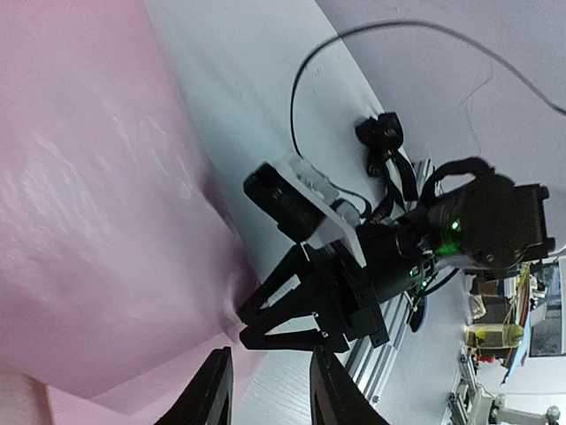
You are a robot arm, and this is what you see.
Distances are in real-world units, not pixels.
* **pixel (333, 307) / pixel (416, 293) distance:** 34 cm.
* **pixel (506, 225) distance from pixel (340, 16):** 48 cm.
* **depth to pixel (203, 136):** 26 cm.
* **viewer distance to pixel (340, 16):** 46 cm.
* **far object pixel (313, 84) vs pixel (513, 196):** Pixel (313, 84).
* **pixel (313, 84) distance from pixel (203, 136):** 20 cm.
